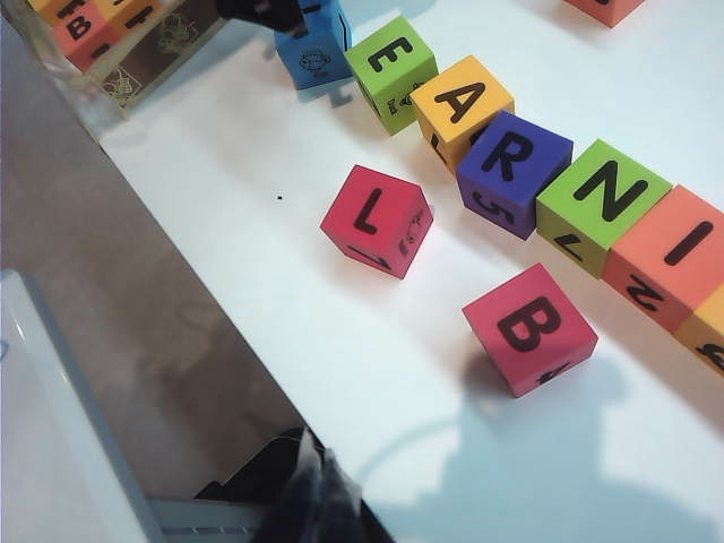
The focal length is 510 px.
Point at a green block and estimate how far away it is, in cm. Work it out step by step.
Location: (594, 203)
Edge pixels: (559, 248), (631, 159)
Span in pixels = √((631 − 559)² + (248 − 159)²) = 114 px
Actual span ≈ 6.5 cm
Distance = focal length × actual span / span in pixels = 510 × 6.5 / 114 = 29.1 cm
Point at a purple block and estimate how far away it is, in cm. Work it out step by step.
Location: (516, 157)
Edge pixels: (485, 217), (536, 126)
Span in pixels = √((536 − 485)² + (217 − 126)²) = 104 px
Actual span ≈ 6.6 cm
Distance = focal length × actual span / span in pixels = 510 × 6.6 / 104 = 32.4 cm
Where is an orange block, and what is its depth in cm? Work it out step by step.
Location: (460, 101)
Edge pixels: (427, 139), (492, 77)
Span in pixels = √((492 − 427)² + (139 − 77)²) = 90 px
Actual span ≈ 5.9 cm
Distance = focal length × actual span / span in pixels = 510 × 5.9 / 90 = 33.4 cm
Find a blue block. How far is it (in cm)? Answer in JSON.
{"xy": [312, 57], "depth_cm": 41.7}
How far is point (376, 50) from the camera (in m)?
0.373
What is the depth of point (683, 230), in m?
0.268
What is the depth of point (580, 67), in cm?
37.6
